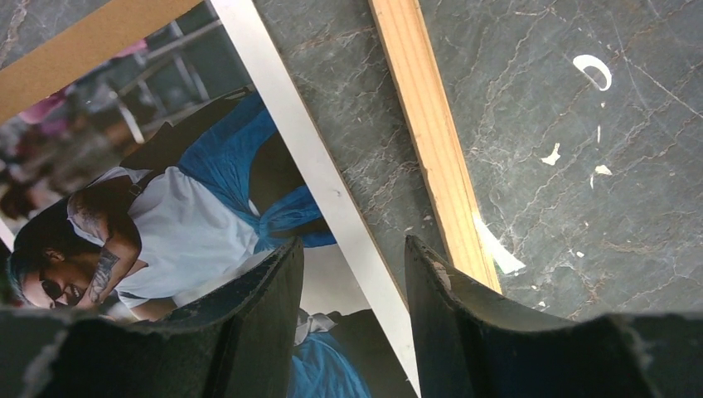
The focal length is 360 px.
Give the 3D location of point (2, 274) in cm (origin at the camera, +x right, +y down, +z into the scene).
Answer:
(-19.1, 4.0, 19.2)

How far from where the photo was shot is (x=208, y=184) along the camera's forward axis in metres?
0.17

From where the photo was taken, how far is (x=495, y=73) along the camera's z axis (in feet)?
0.53

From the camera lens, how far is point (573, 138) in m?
0.17

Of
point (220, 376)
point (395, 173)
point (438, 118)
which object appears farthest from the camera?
point (395, 173)

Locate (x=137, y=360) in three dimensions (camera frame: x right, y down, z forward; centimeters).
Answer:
(-2.6, 1.9, 4.2)

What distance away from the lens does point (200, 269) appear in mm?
185

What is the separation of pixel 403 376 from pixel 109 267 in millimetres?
167

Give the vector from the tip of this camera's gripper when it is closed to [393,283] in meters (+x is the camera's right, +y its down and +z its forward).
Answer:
(0.020, 0.023, 0.031)

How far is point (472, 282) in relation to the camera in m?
0.10

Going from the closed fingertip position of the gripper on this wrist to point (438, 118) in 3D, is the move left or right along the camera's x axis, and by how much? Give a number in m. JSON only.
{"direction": "right", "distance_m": 0.036}

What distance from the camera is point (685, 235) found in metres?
0.17

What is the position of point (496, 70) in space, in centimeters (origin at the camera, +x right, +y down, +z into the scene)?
(6.3, -5.8, 16.1)

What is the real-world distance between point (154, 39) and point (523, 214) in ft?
0.63

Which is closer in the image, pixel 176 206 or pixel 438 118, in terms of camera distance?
pixel 438 118

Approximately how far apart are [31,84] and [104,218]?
7.1 centimetres

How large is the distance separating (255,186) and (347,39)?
8.1 centimetres

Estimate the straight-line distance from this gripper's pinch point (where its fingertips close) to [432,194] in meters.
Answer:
0.04

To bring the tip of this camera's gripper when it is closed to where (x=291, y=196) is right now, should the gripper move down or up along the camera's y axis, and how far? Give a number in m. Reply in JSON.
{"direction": "up", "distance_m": 0.020}

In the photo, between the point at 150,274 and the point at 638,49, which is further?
the point at 150,274

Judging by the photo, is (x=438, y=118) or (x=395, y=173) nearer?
(x=438, y=118)

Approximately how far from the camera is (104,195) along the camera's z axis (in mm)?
179

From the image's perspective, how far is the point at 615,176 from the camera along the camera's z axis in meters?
0.17

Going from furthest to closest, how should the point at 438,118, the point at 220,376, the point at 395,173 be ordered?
the point at 395,173, the point at 438,118, the point at 220,376

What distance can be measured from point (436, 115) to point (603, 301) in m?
0.13

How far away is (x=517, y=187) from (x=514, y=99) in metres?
0.04

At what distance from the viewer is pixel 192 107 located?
0.549 feet
